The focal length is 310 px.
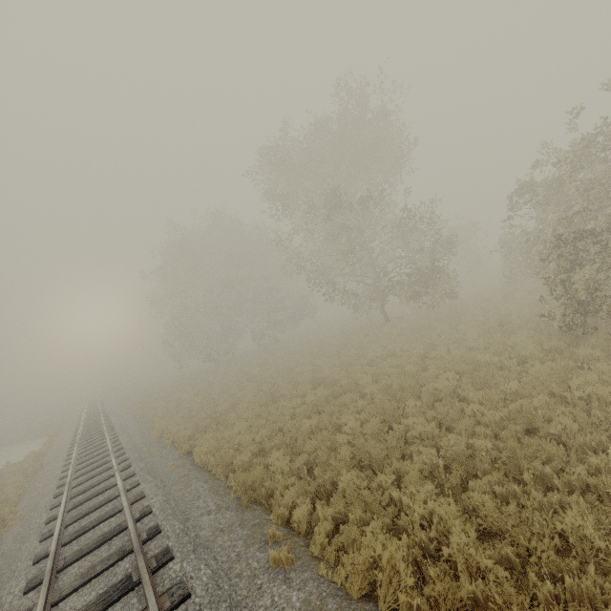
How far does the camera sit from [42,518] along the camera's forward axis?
973cm

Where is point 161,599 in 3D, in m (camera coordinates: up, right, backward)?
(-4.60, -2.25, -4.79)

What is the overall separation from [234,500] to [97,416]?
28.6m

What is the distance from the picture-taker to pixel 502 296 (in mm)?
19281

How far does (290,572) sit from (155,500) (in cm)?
534

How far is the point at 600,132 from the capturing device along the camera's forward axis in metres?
11.7

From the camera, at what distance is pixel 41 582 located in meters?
6.36

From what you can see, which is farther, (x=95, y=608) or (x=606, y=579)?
(x=95, y=608)

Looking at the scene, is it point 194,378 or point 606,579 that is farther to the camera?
point 194,378

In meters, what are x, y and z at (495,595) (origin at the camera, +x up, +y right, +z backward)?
(-3.38, 2.21, -3.56)

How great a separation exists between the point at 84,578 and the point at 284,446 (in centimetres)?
508

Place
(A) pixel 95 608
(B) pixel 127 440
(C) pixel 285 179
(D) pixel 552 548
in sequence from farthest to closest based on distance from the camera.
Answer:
1. (C) pixel 285 179
2. (B) pixel 127 440
3. (A) pixel 95 608
4. (D) pixel 552 548

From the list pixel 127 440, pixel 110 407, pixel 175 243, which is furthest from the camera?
pixel 110 407

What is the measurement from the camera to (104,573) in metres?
6.00

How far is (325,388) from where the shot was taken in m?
13.3

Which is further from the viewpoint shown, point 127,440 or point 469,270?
point 469,270

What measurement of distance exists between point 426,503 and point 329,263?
2093 centimetres

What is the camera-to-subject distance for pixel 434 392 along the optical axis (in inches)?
392

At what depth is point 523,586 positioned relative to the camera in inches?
140

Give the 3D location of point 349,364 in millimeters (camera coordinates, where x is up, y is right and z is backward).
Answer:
(-3285, 2484, -17094)

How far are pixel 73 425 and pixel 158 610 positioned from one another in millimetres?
33388

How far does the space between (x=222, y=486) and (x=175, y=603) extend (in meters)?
3.75

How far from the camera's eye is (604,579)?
369cm
